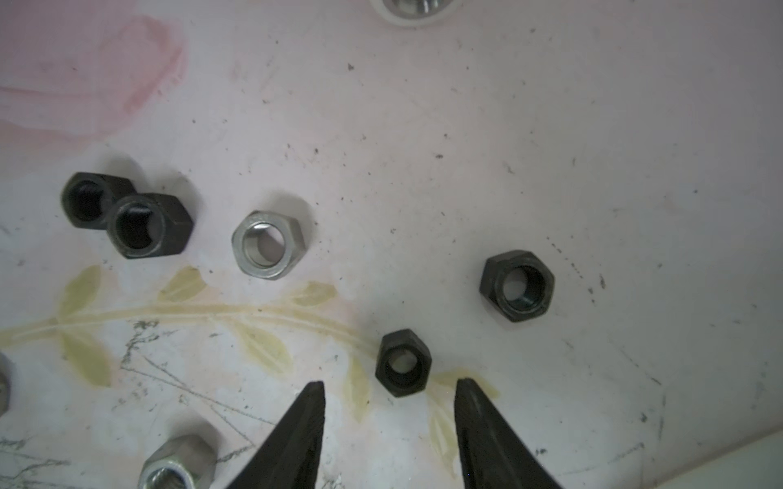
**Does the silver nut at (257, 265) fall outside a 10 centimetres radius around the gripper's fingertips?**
no

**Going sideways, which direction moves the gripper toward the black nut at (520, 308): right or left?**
right

